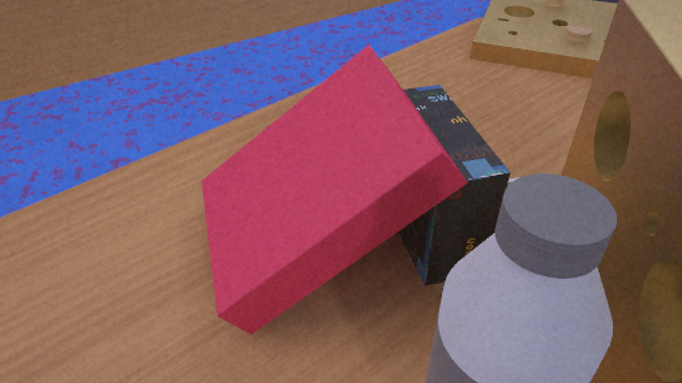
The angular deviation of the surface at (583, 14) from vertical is 90°.
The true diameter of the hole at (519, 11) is 3.0 cm.
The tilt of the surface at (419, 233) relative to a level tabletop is 90°.
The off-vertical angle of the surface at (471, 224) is 0°.
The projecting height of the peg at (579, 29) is 0.7 cm.
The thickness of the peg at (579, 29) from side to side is 2.3 cm.
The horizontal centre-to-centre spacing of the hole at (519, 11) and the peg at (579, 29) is 7.0 cm.
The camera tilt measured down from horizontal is 40°.
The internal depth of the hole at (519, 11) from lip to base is 0.7 cm.
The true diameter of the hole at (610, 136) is 4.1 cm.
